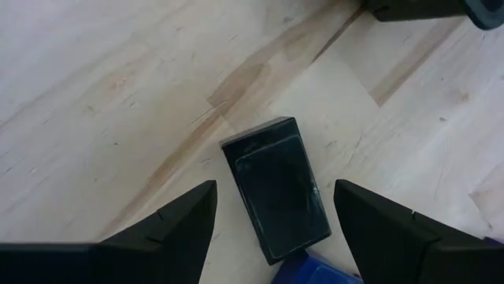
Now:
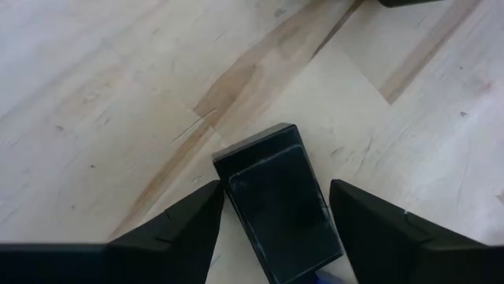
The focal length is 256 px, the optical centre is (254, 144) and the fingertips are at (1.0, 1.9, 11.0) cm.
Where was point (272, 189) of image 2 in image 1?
[272, 172]
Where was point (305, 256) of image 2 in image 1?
[298, 234]
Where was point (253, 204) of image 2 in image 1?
[255, 185]
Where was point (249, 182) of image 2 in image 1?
[252, 165]
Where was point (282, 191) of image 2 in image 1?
[280, 174]
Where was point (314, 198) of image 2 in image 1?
[308, 182]
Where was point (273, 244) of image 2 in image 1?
[270, 221]
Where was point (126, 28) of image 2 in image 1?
[154, 24]
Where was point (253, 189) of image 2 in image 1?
[255, 172]
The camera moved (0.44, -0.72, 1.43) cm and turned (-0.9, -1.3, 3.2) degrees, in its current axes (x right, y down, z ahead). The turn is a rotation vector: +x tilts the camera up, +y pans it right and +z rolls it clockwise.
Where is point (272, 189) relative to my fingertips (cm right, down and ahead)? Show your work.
Match in image 1: (272, 172)
Lens distortion: small
With the camera's turn undone = (272, 172) rotated by (0.9, 1.3, -3.2) degrees = (279, 167)
Disparity in y = 167 − 189 = -22 px
Pixels from centre = 167 − 144 = 23 px
Depth = (focal length × move down − pixels from centre × move ahead) ÷ disparity = (256 × (-0.72) − 23 × 1.43) ÷ (-22) = (-184.32 − 32.89) ÷ (-22) = -217.21 ÷ (-22) = 9.9 cm
Right of the camera = (x − centre x) × depth ÷ focal length = (272 − 254) × 9.9 ÷ 256 = 0.7 cm
Down from the camera = (y − centre y) × depth ÷ focal length = (189 − 144) × 9.9 ÷ 256 = 1.7 cm
Offset = (right, down, depth) − fingertips = (0.7, 1.7, 9.9) − (1.0, 1.9, 11.0) = (-0.3, -0.2, -1.1) cm
Between the fingers? yes
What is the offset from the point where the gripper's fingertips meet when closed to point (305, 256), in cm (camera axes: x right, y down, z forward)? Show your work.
Match in image 1: (298, 234)
Lens distortion: small
With the camera's turn undone = (298, 234) rotated by (0.9, 1.3, -3.2) degrees = (309, 227)
Disparity in y = 227 − 256 = -29 px
Pixels from centre = 227 − 144 = 83 px
Depth = (focal length × move down − pixels from centre × move ahead) ÷ disparity = (256 × (-0.72) − 83 × 1.43) ÷ (-29) = (-184.32 − 118.69) ÷ (-29) = -303.01 ÷ (-29) = 10.4 cm
Right of the camera = (x − centre x) × depth ÷ focal length = (305 − 254) × 10.4 ÷ 256 = 2.1 cm
Down from the camera = (y − centre y) × depth ÷ focal length = (256 − 144) × 10.4 ÷ 256 = 4.5 cm
Offset = (right, down, depth) − fingertips = (2.1, 4.5, 10.4) − (1.0, 1.9, 11.0) = (1.1, 2.6, -0.6) cm
Between the fingers? no
